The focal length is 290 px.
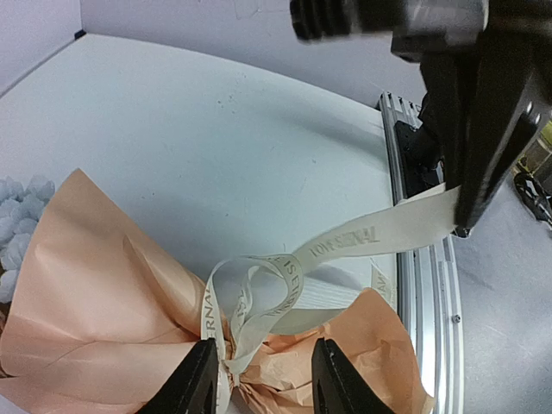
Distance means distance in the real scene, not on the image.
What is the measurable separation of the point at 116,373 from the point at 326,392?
0.133 m

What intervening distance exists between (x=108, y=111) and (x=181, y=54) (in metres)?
0.221

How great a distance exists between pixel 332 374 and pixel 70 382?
0.498 feet

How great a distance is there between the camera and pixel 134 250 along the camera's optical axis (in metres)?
0.185

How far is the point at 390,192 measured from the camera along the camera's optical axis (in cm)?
42.2

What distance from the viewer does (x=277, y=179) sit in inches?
15.02

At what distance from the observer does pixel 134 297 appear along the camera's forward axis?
0.624ft

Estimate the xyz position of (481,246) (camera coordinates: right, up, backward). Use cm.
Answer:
(34.5, -7.2, -38.6)

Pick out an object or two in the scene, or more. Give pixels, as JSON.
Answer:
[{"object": "cream ribbon", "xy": [292, 281]}]

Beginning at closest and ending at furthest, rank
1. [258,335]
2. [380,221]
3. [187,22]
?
[380,221] → [258,335] → [187,22]

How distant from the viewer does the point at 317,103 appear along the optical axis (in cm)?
52.0

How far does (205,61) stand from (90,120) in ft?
0.856

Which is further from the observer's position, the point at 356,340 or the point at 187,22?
the point at 187,22

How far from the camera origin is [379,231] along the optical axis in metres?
0.152

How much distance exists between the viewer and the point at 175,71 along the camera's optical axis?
487 millimetres

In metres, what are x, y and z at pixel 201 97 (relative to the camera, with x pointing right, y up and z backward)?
(-0.111, 0.172, -0.454)

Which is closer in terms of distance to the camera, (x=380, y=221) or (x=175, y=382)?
(x=175, y=382)

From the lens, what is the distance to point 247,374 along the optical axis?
187mm
